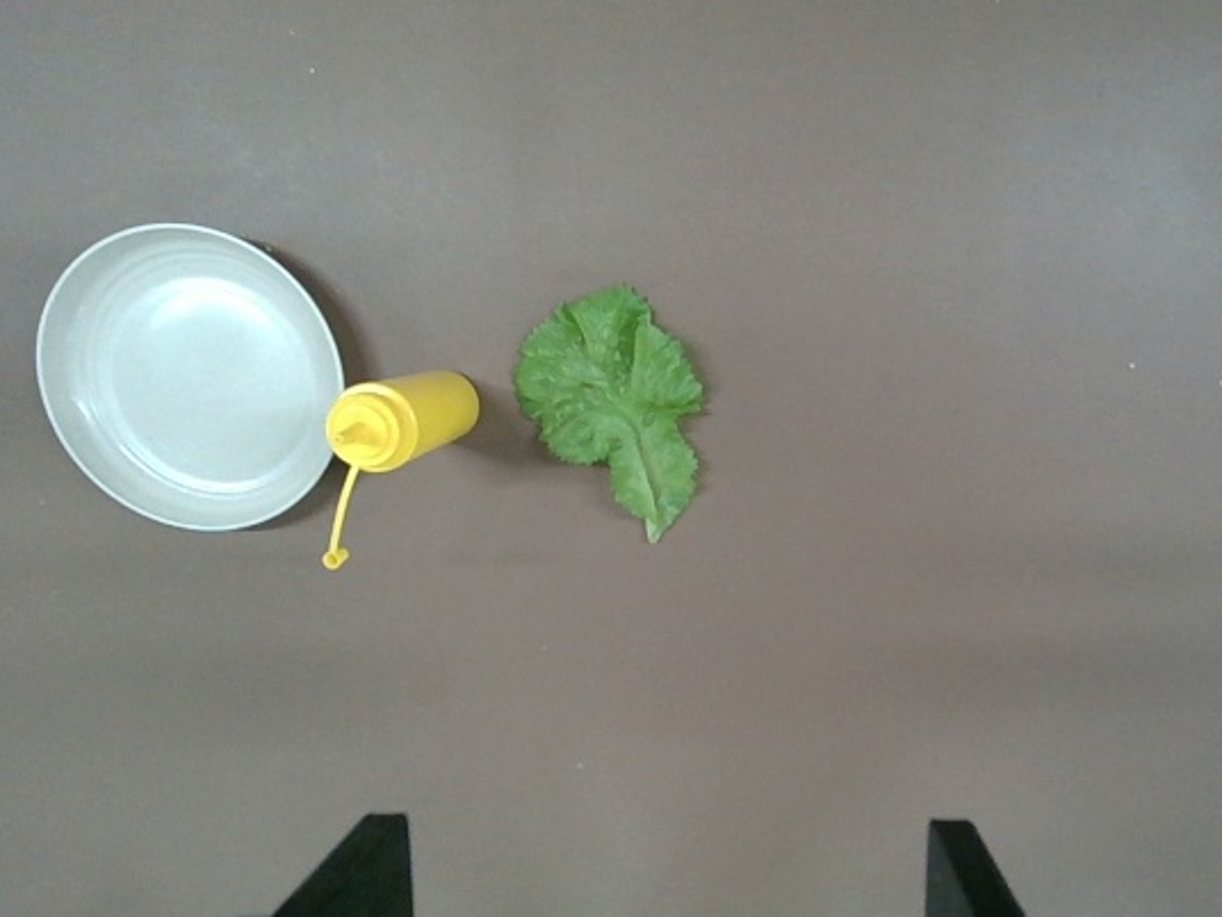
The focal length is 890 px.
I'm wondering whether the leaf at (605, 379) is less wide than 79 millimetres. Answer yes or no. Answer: No.
